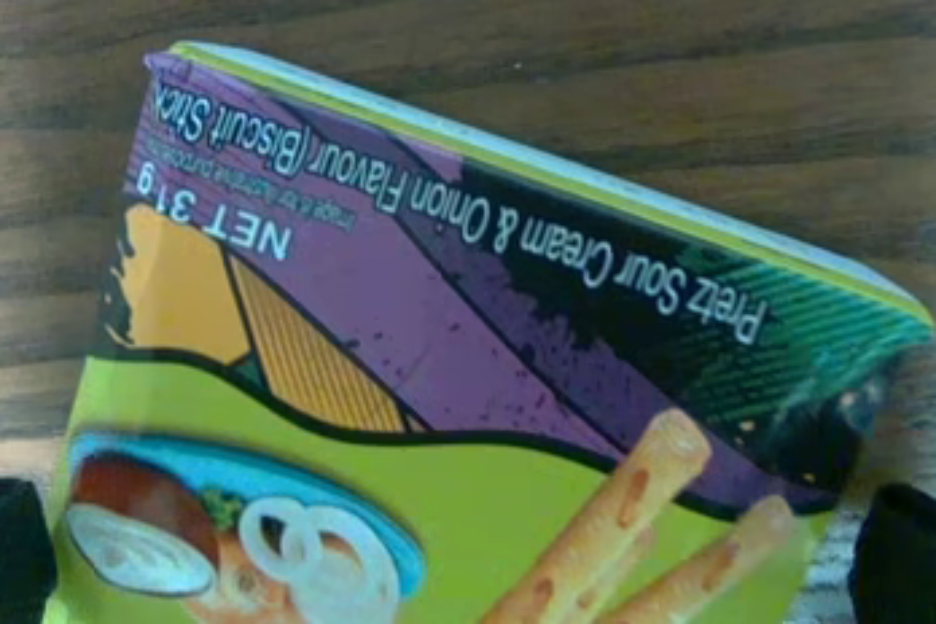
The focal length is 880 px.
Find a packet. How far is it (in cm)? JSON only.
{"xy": [466, 356], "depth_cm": 8.0}
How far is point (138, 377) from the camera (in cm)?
8.7
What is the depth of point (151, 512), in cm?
8.8
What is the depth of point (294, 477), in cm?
8.4
